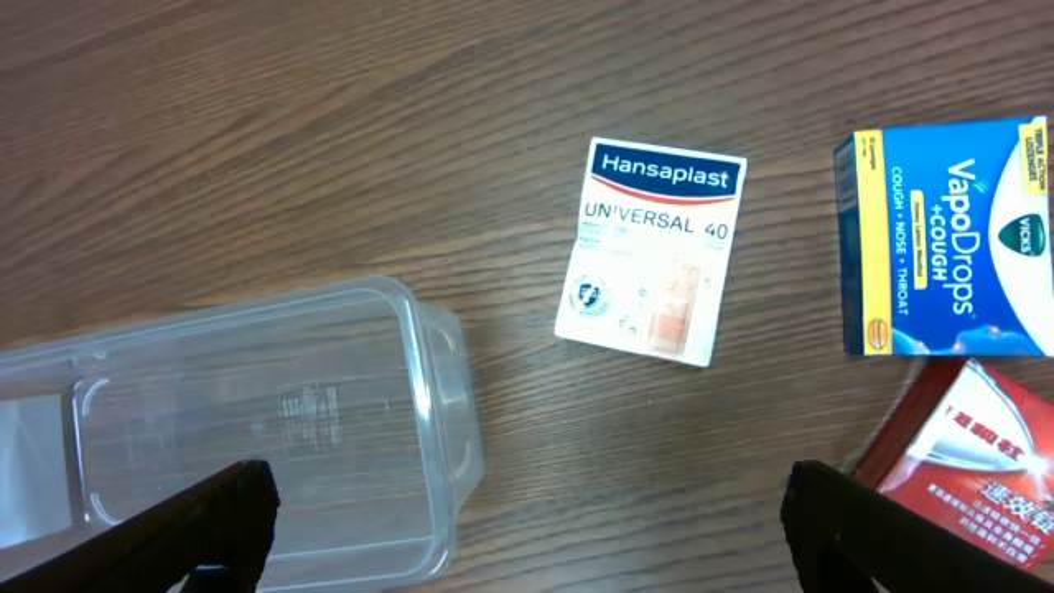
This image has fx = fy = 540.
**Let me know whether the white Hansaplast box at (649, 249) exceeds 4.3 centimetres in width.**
yes

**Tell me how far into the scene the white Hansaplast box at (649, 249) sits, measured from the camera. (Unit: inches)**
10.5

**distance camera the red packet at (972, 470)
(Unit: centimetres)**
24.3

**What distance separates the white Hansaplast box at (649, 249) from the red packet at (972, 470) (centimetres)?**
17.9

